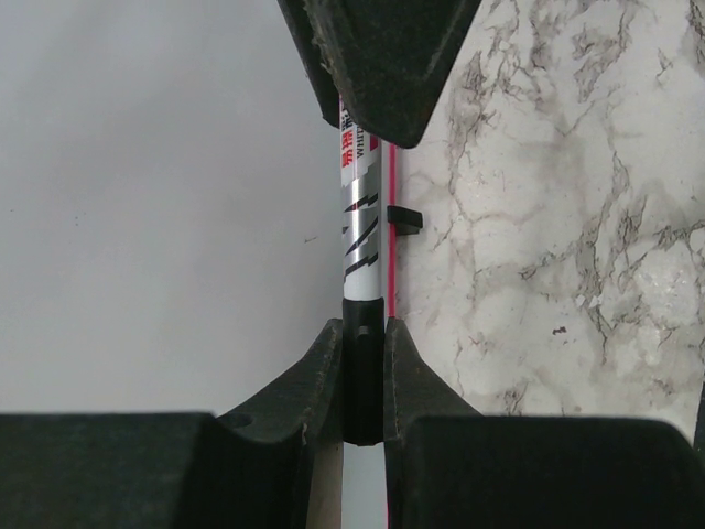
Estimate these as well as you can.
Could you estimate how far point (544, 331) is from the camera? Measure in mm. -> Approximately 327mm
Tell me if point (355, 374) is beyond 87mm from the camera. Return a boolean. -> True
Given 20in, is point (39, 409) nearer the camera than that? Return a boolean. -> True
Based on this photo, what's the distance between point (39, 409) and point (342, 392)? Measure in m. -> Approximately 0.163m
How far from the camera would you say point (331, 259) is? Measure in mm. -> Approximately 317mm
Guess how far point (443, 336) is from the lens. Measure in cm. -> Approximately 34.8cm
